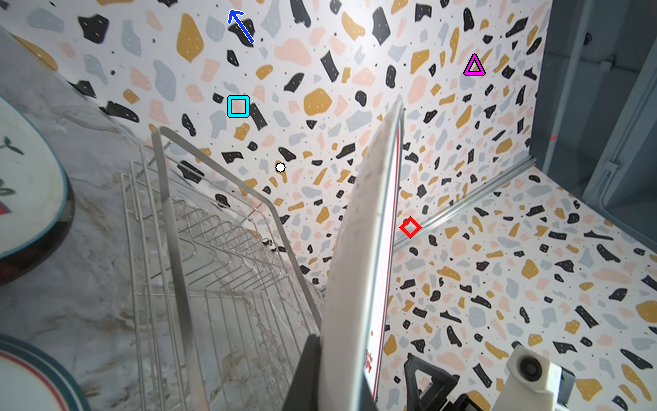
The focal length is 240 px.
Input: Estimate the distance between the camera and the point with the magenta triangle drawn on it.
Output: approx. 61.8 cm
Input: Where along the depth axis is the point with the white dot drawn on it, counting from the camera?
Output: approx. 60.9 cm
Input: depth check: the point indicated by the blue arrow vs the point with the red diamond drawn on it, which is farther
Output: the point with the red diamond drawn on it
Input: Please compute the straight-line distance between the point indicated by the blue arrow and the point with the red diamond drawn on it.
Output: approx. 82.3 cm
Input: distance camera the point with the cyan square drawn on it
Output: approx. 49.6 cm
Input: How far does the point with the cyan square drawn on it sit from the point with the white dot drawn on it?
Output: approx. 16.5 cm
